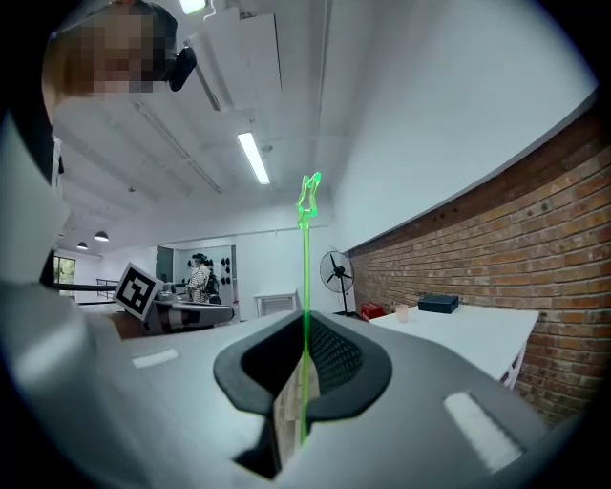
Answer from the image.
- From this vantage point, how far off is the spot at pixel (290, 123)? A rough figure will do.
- About 1.9 metres
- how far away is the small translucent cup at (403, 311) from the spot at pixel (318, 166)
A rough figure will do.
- About 2.8 metres
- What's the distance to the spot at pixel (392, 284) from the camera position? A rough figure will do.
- About 1.5 metres
